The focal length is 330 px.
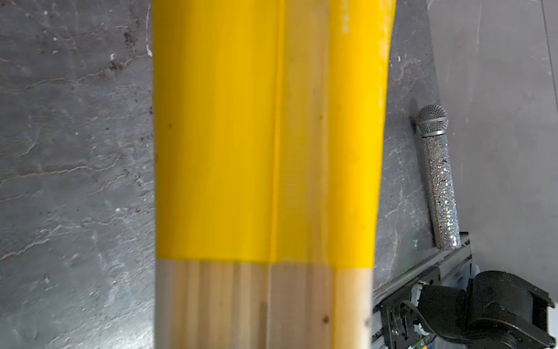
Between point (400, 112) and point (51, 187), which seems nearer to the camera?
point (51, 187)

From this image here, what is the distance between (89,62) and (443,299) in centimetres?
47.9

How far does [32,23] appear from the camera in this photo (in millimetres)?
186

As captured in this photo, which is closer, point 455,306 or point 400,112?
point 455,306

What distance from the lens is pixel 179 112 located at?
0.187 feet

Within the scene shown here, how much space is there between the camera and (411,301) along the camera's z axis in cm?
47.4

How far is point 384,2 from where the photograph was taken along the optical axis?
0.204 ft

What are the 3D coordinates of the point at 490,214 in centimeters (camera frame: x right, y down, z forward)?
(44.2, 7.8, 71.1)

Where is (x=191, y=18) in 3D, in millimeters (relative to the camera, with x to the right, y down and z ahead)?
(-15, -25, 57)

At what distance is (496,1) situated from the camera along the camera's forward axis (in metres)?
0.686

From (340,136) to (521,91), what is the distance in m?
0.778

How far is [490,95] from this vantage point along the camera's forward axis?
2.300 feet

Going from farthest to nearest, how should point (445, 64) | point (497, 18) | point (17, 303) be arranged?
point (445, 64) > point (497, 18) > point (17, 303)

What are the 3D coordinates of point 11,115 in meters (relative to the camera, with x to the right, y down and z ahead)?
(-0.146, -0.030, 0.173)

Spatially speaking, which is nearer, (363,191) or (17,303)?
(363,191)

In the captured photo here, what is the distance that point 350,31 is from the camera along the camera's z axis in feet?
0.193

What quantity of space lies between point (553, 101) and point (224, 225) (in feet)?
2.581

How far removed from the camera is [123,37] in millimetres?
225

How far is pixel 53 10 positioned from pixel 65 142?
0.076 m

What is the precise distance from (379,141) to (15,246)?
0.196 meters

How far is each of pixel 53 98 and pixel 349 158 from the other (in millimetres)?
200

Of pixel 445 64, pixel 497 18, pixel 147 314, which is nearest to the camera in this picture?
pixel 147 314

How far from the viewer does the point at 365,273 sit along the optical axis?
0.190 feet
